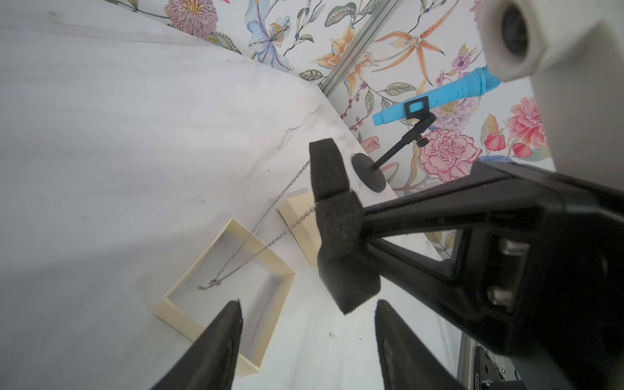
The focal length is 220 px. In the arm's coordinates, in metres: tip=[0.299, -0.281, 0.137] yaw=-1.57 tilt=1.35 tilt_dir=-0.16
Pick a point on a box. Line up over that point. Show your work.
Box: pixel (258, 285)
Going straight down, the gripper lands at: (207, 368)
Offset right in the image ~ 0.029 m
Offset up in the image ~ 0.067 m
Image right, in the arm's axes = (cos(yaw), sin(yaw)) = (cos(-1.57), sin(-1.57)) = (0.001, -1.000)
Image up, in the arm's axes = (-sin(yaw), cos(yaw)) = (1.000, 0.001)
Move = offset right * image right + offset up * image up = 0.029 * (0.001, -1.000) + 0.067 * (1.000, 0.001) = (0.067, -0.029) m
Target = tip + move = (0.299, -0.281) + (0.067, -0.029) = (0.366, -0.310) m
Length of the move = sqrt(0.067**2 + (-0.029)**2) = 0.073 m
Lined up before moving (within 0.02 m)? 0.073 >= 0.02, so no
